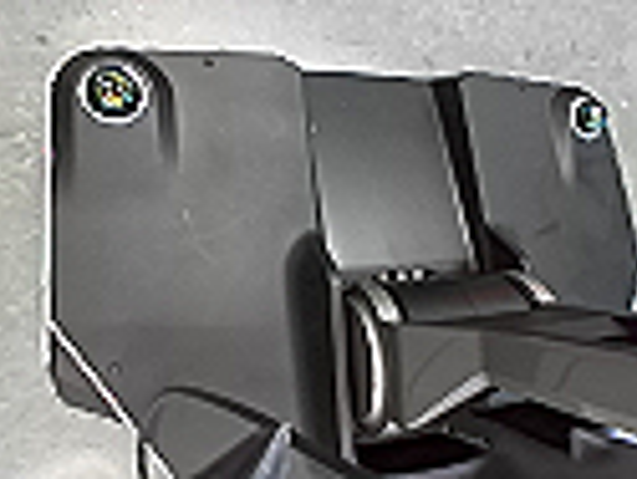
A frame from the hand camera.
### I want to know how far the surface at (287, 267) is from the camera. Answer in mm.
431

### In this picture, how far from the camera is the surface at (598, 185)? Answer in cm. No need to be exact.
56

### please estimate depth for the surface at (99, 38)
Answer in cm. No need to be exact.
71

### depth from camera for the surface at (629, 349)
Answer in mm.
213

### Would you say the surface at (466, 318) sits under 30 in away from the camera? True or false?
true

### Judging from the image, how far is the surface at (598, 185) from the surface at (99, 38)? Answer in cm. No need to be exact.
73

